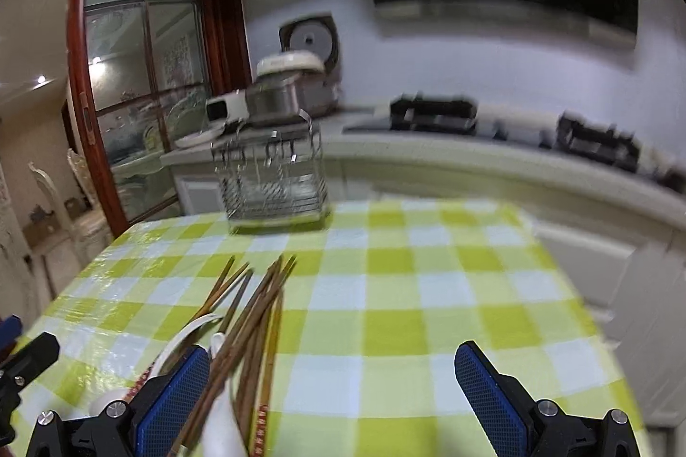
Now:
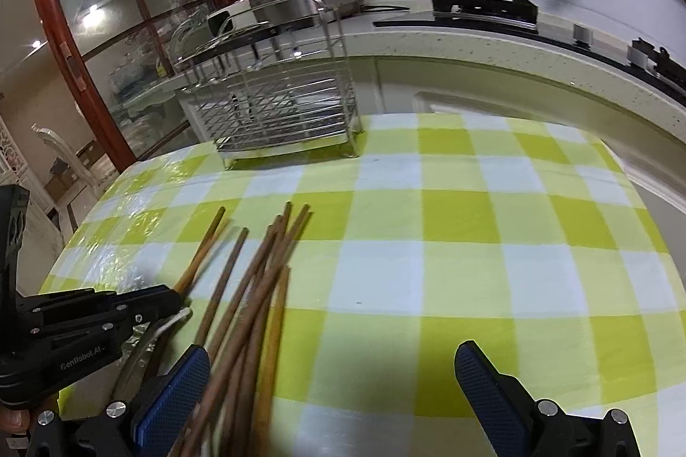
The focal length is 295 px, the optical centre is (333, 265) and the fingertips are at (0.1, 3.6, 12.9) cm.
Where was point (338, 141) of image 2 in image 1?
[313, 219]
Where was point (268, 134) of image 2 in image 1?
[267, 210]
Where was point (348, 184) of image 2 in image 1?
[319, 246]
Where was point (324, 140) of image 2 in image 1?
[304, 217]
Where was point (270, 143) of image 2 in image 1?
[268, 216]
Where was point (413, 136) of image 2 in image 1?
[365, 217]
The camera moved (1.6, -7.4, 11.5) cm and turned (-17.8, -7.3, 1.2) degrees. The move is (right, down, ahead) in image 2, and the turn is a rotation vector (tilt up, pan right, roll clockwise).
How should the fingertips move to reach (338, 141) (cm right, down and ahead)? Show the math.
In image 1: (313, 219)
Lens distortion: too large to triangulate
Depth by eye ≈ 25.7 cm
Right of the camera ≈ 0.5 cm
Down from the camera ≈ -11.5 cm
Offset = (right, down, depth) - fingertips = (0.5, -11.5, 25.7) - (0.1, 3.6, 12.9) = (0.4, -15.1, 12.8) cm
Is that point where the fingertips would close? no
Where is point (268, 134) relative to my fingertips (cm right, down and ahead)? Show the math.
In image 1: (267, 210)
Lens distortion: too large to triangulate
Depth by eye ≈ 26.2 cm
Right of the camera ≈ -6.3 cm
Down from the camera ≈ -12.8 cm
Offset = (right, down, depth) - fingertips = (-6.3, -12.8, 26.2) - (0.1, 3.6, 12.9) = (-6.4, -16.4, 13.3) cm
Is that point where the fingertips would close? no
